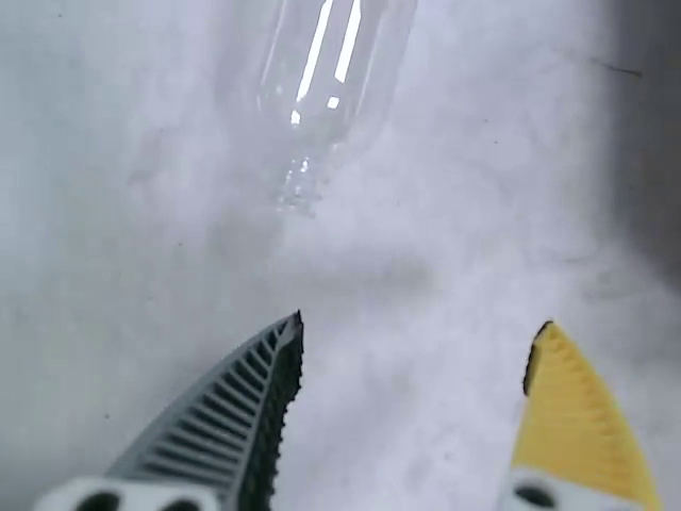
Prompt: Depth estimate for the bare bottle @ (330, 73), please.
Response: roughly 17.0 centimeters

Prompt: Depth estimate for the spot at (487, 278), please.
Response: roughly 16.0 centimeters

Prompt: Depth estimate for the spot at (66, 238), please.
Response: roughly 16.4 centimeters

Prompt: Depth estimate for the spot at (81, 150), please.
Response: roughly 16.7 centimeters

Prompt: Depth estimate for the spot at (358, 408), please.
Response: roughly 15.5 centimeters

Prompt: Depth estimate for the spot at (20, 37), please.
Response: roughly 17.3 centimeters

